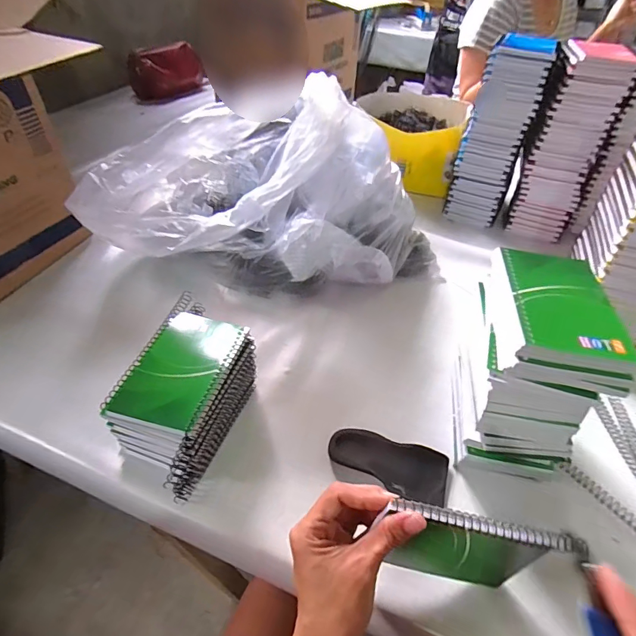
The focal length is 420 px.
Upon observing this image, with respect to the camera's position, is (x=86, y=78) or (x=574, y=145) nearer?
(x=574, y=145)

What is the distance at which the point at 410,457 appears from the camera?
1.379ft

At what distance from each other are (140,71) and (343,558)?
4.269 ft

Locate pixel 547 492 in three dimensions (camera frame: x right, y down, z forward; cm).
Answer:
(22.9, 17.4, 41.6)

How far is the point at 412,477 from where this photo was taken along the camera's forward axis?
0.408 metres

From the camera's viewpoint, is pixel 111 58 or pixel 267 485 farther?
pixel 111 58

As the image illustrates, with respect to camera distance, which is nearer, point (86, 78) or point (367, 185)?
point (367, 185)

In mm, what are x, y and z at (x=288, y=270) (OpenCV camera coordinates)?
(-42, -68, 587)

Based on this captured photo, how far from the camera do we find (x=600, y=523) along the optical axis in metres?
0.390

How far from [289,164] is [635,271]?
0.423 metres

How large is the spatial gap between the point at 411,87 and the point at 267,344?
2.729 ft

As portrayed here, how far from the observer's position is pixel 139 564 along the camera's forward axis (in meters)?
1.067

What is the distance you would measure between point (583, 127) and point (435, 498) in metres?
0.590

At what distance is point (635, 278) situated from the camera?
1.603 feet

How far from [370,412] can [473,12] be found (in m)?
1.075

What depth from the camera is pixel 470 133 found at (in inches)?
27.69

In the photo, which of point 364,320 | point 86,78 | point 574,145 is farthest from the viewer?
point 86,78

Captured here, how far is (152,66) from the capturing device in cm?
115.2

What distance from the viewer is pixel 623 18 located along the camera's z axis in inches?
43.46

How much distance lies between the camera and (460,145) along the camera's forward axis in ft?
2.377

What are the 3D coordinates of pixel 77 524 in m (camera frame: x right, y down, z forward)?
(-0.630, 0.539, 1.089)

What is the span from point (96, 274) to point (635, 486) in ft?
2.389

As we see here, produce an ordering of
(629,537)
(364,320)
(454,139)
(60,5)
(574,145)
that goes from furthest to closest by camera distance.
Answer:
(60,5) > (454,139) > (574,145) > (364,320) > (629,537)
